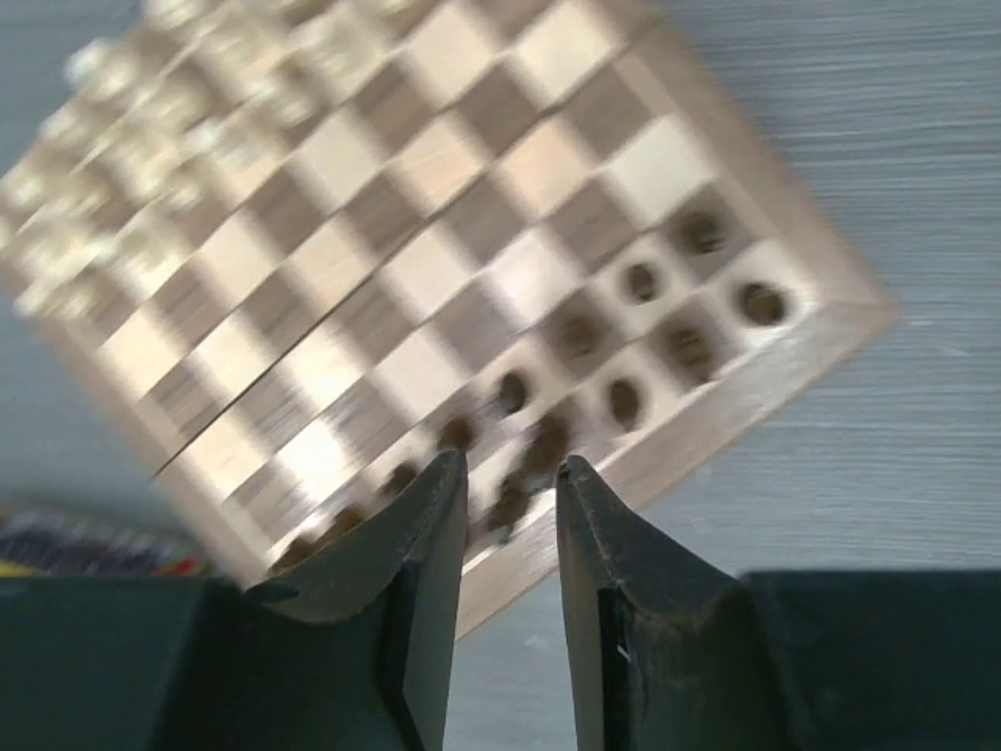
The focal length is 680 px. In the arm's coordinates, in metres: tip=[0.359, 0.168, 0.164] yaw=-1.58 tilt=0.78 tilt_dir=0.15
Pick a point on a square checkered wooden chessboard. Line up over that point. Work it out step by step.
Square checkered wooden chessboard: at (355, 207)
Spot straight below the gripper: (559, 396)
Gap right in the picture ≈ -0.083 m
Gap up in the picture ≈ 0.076 m
Picture right, in the arm's axes = (cos(yaw), sin(yaw)) = (cos(-1.58), sin(-1.58)) = (-0.009, -1.000)
Picture up, in the arm's axes = (-sin(yaw), cos(yaw)) = (1.000, -0.009)
Move = gap right * picture right + gap up * picture up = -0.083 * (-0.009, -1.000) + 0.076 * (1.000, -0.009) = (0.077, 0.082) m
New position = tip + move = (0.359, 0.168) + (0.077, 0.082) = (0.436, 0.250) m
Length of the move = sqrt(0.077^2 + 0.082^2) = 0.112 m
Lined up before the move (within 0.02 m)? 0.112 >= 0.02, so no
